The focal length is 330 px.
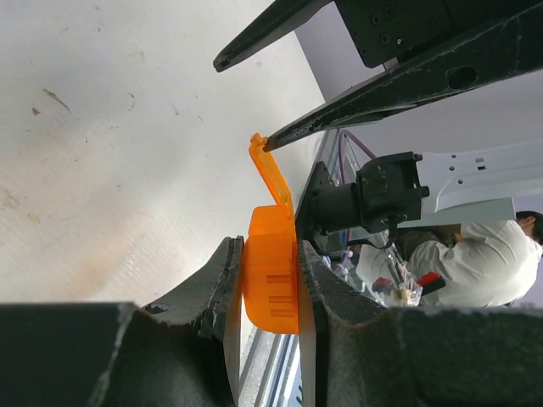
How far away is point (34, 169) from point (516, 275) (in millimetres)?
1860

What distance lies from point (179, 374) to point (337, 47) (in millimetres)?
668

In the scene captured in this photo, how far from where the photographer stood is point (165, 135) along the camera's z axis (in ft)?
0.860

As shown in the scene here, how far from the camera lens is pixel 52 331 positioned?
3.2 centimetres

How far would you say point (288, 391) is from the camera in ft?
1.081

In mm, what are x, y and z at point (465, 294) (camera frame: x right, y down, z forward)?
(919, 418, 1566)

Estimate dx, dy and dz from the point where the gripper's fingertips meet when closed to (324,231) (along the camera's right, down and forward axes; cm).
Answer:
(7.3, 1.7, 31.4)

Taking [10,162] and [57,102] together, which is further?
[57,102]

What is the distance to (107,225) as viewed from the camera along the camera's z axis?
203 mm

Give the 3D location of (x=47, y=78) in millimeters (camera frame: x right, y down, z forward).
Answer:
(-131, -75, 191)

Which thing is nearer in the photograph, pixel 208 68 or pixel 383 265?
pixel 208 68

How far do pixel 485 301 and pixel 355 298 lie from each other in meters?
1.834

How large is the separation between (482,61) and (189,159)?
218mm

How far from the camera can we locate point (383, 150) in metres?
0.730

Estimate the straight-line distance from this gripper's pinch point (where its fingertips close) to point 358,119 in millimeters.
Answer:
78

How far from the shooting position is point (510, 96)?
58.7 centimetres

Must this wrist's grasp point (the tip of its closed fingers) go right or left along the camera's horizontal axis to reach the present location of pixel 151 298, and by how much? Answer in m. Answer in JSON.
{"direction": "left", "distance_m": 0.079}

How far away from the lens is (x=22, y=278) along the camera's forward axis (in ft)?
0.522

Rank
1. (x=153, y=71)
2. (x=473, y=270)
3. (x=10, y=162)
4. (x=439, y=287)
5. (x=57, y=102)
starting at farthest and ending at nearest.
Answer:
(x=473, y=270)
(x=439, y=287)
(x=153, y=71)
(x=57, y=102)
(x=10, y=162)

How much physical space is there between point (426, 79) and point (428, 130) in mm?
616

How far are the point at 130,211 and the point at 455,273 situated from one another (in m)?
1.717

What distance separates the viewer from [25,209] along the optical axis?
167 millimetres

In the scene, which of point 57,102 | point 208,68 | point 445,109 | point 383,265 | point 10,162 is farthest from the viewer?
point 383,265

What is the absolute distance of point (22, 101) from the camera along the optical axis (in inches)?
6.95

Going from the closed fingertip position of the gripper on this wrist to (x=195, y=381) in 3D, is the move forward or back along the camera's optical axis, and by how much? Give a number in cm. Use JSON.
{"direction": "back", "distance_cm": 8.7}

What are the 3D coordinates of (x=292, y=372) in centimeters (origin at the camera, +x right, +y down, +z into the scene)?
(2.1, 17.2, 34.3)

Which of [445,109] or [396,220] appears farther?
[445,109]
